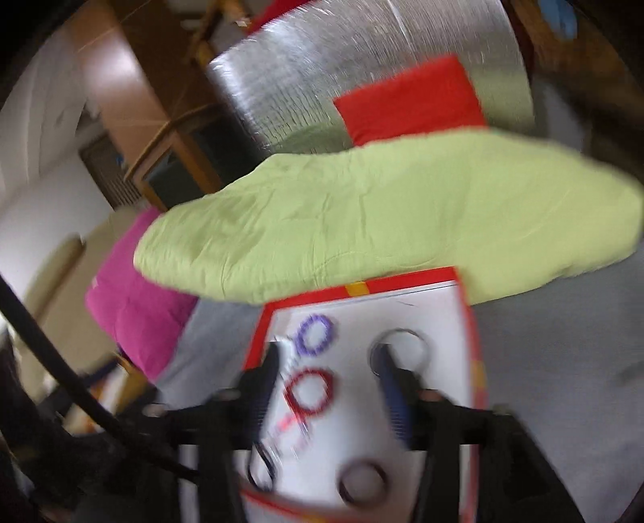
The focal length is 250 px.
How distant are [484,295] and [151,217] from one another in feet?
2.56

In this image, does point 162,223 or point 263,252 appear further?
point 162,223

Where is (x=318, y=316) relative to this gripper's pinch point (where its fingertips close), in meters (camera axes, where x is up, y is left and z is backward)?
(-0.006, 0.011, -0.194)

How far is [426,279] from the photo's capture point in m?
0.27

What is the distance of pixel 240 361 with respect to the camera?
13.22 inches

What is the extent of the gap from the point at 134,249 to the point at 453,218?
0.68 m

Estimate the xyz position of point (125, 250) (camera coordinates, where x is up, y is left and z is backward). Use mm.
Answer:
(86, 530, -491)

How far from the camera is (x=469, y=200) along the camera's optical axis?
0.842 feet

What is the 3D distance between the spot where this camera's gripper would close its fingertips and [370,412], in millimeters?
128

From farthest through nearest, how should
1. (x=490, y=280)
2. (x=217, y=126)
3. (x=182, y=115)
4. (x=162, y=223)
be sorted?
(x=217, y=126), (x=182, y=115), (x=162, y=223), (x=490, y=280)

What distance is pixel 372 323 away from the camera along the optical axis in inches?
11.10

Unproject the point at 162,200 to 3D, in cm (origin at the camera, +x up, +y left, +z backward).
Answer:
(35.4, 70.4, -84.7)

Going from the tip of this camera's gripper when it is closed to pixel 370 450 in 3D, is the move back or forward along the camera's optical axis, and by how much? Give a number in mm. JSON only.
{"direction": "forward", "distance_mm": 57}

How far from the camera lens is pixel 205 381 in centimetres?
33.6

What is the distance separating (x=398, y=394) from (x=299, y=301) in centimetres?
26.7

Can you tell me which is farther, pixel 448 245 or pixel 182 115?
pixel 182 115

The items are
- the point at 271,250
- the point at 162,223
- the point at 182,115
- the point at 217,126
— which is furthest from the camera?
the point at 217,126

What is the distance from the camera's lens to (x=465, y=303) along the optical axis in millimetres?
223

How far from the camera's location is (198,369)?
1.174ft

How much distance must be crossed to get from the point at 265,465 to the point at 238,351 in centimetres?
18.3

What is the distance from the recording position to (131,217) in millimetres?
781

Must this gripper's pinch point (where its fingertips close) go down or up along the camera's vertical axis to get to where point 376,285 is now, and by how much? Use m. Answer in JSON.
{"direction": "up", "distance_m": 0.034}

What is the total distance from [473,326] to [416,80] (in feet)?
2.15

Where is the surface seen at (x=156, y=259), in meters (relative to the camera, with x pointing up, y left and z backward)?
(0.045, 0.316, -0.380)

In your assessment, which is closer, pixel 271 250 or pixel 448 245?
pixel 448 245

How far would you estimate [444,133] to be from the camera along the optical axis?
0.44 m

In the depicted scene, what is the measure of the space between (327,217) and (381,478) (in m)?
0.30
